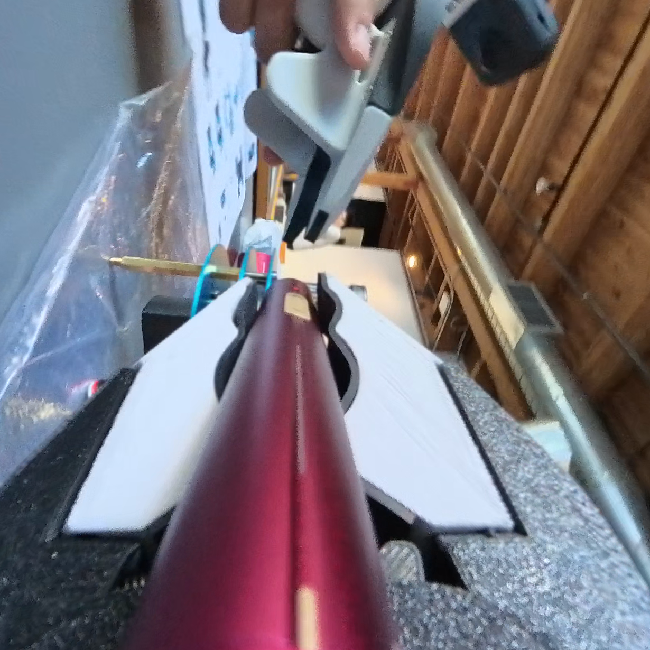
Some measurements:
[request] In this photo, does pixel (411, 360) lie less than 5.6 cm from the point the shot was taken from? (yes/no)
[reply] no
[request] Work out which of pixel (115, 108) and the screwdriver at (279, 558) is closer to the camera.
[reply] the screwdriver at (279, 558)
[request] Any idea how far the screwdriver at (279, 558) is from pixel (515, 370)?
[reply] 390.8 cm
[request] How far back from the lens is pixel (510, 31)?
[reply] 23.7 cm
